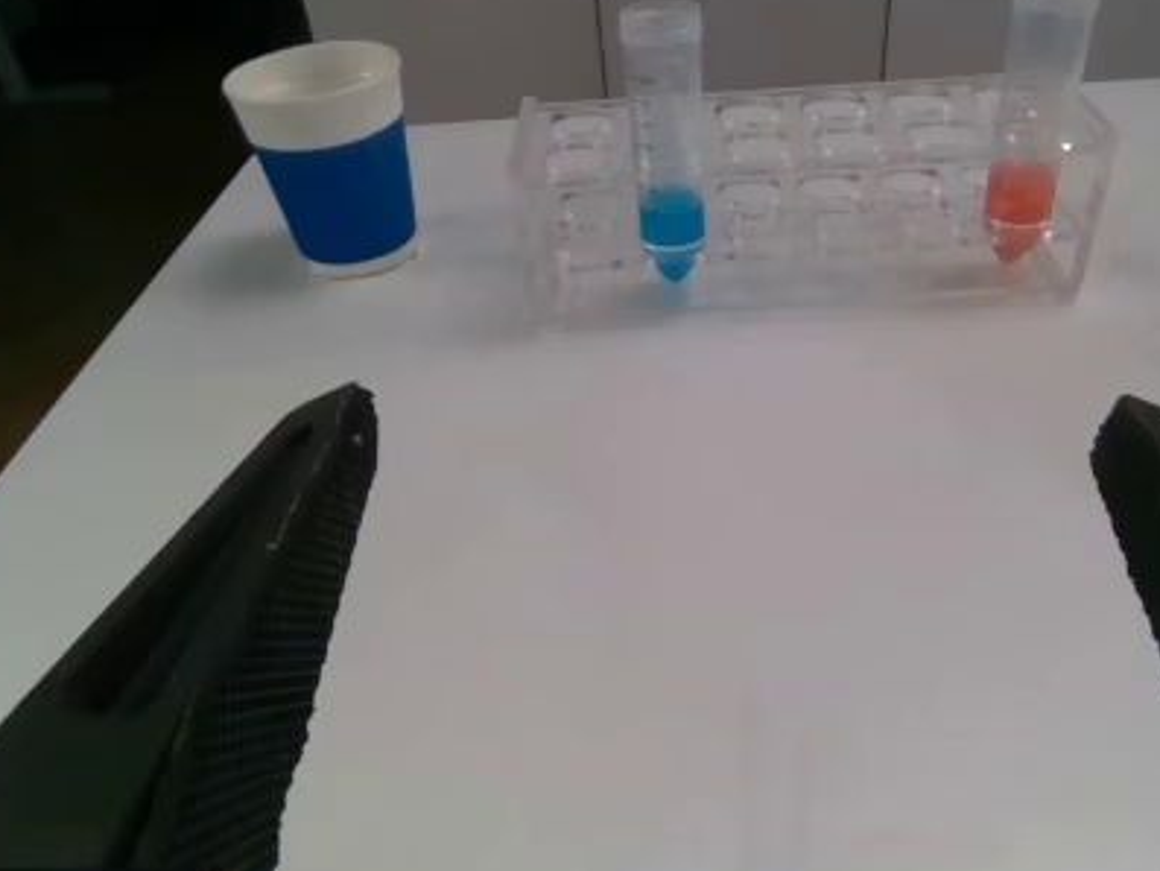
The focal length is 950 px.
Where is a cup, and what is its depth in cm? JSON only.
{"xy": [349, 165], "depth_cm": 42.1}
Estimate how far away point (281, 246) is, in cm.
49.0
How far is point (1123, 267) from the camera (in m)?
0.425
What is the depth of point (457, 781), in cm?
25.5
